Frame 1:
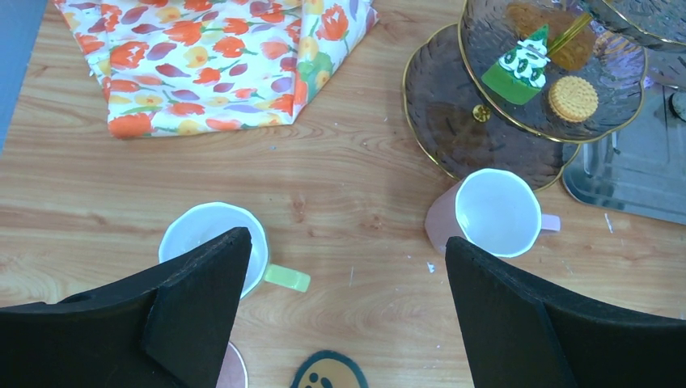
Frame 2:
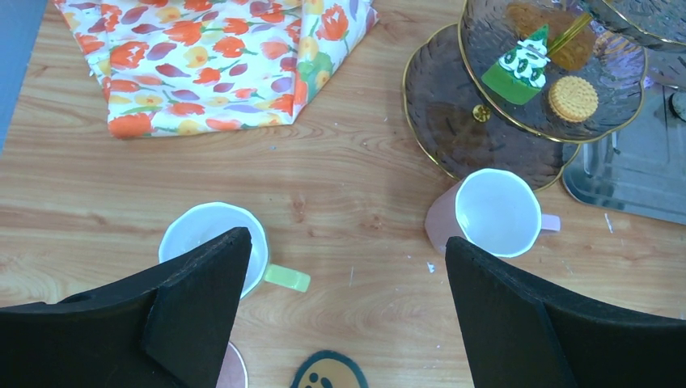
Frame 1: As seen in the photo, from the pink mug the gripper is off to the left.
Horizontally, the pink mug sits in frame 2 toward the right.
